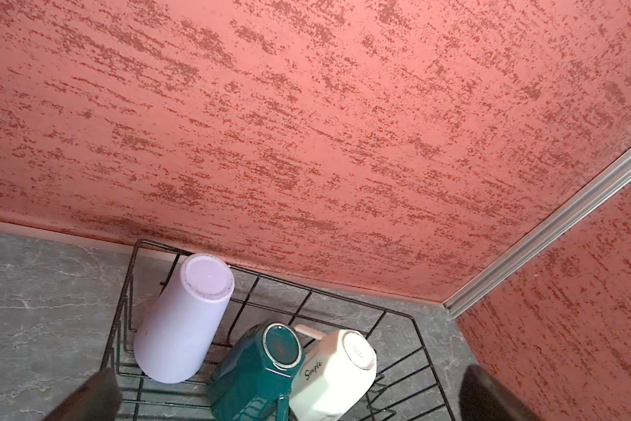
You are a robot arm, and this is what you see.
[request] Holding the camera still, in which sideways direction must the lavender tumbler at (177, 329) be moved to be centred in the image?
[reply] right
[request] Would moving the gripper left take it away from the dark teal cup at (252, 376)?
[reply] No
